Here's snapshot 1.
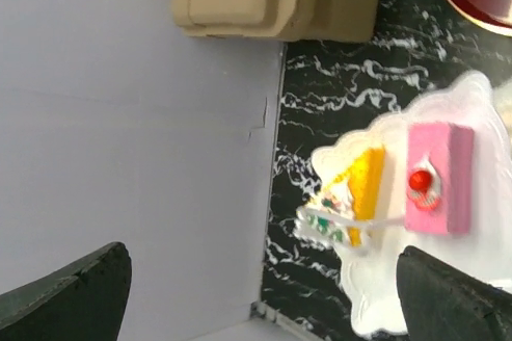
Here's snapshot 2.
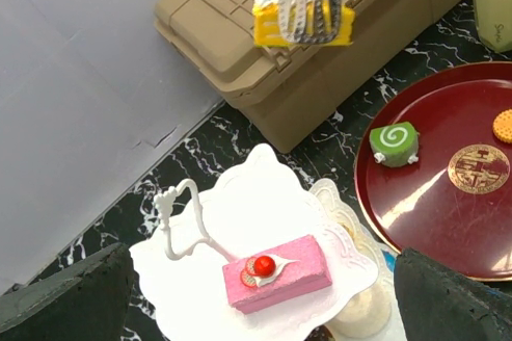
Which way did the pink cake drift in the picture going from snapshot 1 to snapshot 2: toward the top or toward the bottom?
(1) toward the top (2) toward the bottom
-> (2) toward the bottom
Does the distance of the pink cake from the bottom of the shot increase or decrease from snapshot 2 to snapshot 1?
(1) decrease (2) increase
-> (2) increase
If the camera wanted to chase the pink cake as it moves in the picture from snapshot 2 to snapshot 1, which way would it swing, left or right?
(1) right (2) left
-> (1) right
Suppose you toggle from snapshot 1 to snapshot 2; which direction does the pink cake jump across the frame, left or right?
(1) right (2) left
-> (2) left
